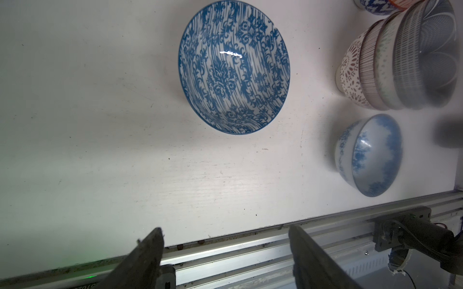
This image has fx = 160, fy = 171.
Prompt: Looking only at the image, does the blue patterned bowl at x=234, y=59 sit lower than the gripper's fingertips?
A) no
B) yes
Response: A

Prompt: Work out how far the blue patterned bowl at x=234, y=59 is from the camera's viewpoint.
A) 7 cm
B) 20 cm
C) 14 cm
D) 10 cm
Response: B

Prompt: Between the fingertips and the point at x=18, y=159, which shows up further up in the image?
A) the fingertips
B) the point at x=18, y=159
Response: B

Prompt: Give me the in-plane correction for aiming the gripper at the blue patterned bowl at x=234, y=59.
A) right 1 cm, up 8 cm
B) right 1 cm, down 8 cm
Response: A

